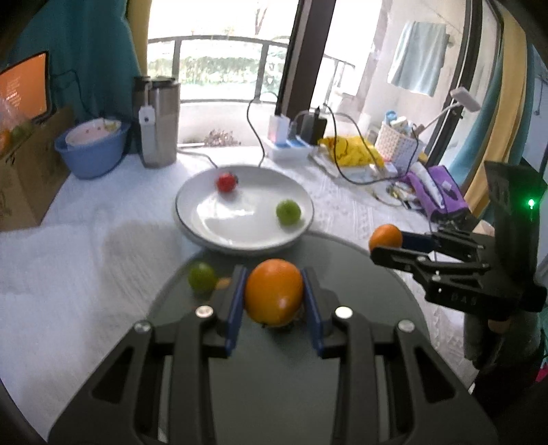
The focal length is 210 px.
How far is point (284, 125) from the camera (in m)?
0.396
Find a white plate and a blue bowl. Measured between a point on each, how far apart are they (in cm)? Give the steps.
White plate: pixel (238, 221), depth ≈ 26.7 cm
Blue bowl: pixel (103, 152), depth ≈ 25.0 cm
Offset in the image plane ≈ 26.3 cm
Depth offset = 26.7 - 25.0 = 1.7 cm
Distance = √(offset in the image plane² + depth offset²) = √(26.3² + 1.7²) = 26.4 cm
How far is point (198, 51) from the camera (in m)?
1.249
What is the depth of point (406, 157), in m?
0.427
